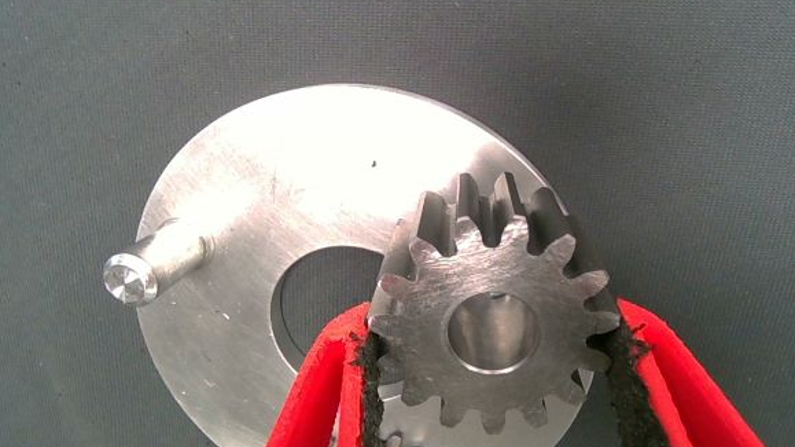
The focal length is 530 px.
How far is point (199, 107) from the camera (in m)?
0.14
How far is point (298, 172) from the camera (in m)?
0.14
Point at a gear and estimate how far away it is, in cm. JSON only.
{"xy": [493, 326], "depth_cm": 9.0}
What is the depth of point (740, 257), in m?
0.14
